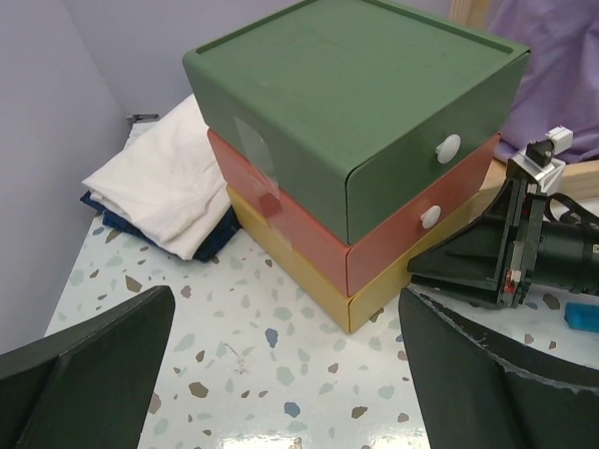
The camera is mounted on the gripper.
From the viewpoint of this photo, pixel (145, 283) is 0.455m away.
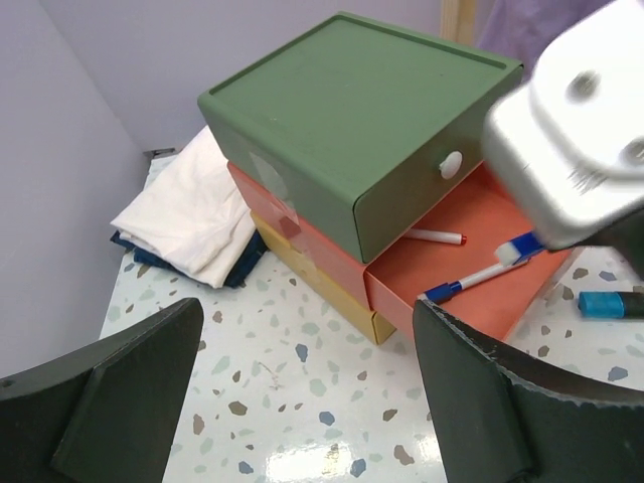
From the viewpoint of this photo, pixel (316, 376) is 0.400m away.
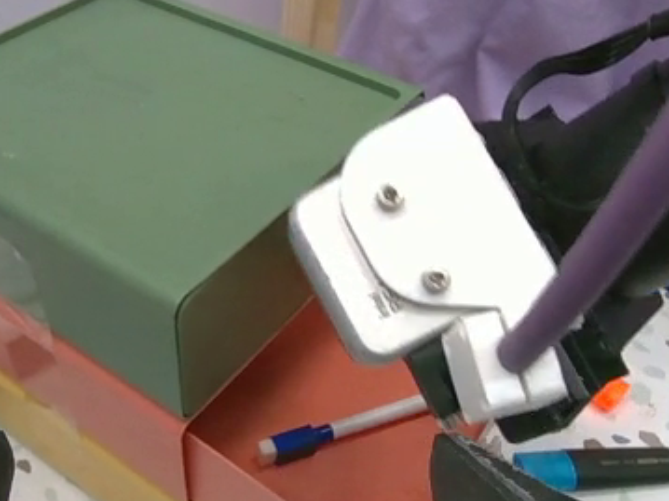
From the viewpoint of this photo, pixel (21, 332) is 0.328m away.
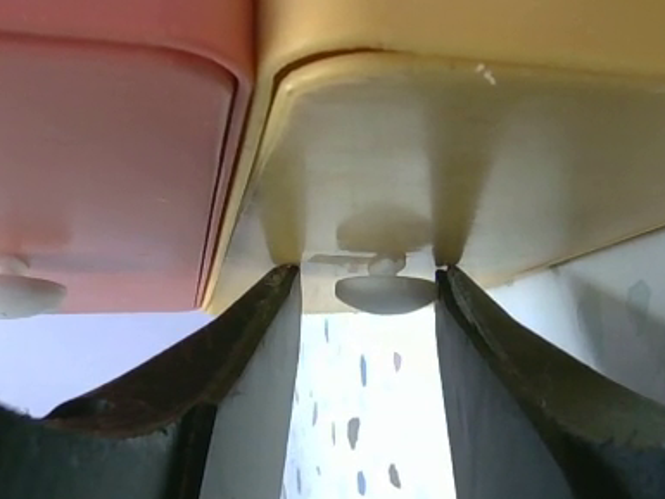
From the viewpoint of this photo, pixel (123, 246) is 0.125m away.
